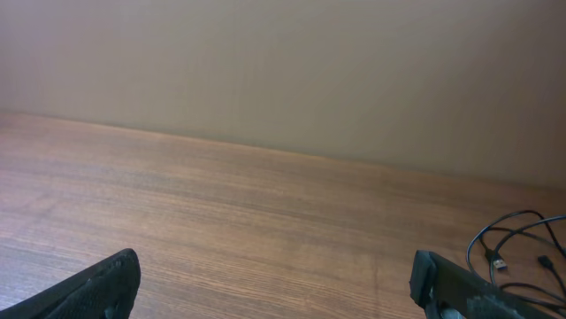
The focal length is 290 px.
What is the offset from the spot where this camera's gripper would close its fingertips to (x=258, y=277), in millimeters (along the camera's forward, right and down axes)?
(225, -24, 98)

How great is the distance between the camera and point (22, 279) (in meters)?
0.293

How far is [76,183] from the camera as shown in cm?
45.9

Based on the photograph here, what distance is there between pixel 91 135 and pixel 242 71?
371 mm

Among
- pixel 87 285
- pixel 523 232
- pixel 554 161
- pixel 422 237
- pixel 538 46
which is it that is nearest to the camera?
pixel 87 285

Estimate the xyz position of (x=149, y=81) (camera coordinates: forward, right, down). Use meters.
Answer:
(0.645, -0.294, -0.173)

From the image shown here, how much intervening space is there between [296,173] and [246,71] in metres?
0.238

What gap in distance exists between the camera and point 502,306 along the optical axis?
61 millimetres

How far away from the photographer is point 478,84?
531 mm

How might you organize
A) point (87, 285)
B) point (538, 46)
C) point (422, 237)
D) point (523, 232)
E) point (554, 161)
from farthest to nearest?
point (554, 161) > point (538, 46) > point (523, 232) > point (422, 237) > point (87, 285)

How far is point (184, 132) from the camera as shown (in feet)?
2.247

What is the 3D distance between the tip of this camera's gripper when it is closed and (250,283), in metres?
0.241

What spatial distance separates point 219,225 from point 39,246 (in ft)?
0.687

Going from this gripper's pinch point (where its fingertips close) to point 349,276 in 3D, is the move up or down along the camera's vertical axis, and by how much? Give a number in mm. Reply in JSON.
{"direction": "down", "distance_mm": 101}

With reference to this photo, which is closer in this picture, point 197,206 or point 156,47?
point 197,206

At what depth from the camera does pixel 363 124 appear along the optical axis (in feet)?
1.974

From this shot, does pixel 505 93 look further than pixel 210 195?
Yes

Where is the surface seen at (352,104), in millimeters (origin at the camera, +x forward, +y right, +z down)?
(588, 148, -112)

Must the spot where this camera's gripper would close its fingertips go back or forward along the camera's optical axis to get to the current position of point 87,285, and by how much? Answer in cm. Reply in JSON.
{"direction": "back", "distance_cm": 2.5}

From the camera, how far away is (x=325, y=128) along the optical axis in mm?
621

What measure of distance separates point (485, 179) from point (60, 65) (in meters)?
0.979

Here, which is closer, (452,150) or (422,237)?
(422,237)

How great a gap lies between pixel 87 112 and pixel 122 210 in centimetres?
43.6

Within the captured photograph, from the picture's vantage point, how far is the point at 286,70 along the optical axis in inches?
22.93

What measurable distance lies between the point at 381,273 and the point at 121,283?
32.1 centimetres

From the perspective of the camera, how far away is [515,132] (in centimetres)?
55.4

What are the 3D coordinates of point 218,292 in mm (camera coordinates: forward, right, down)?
(298, -64, 140)
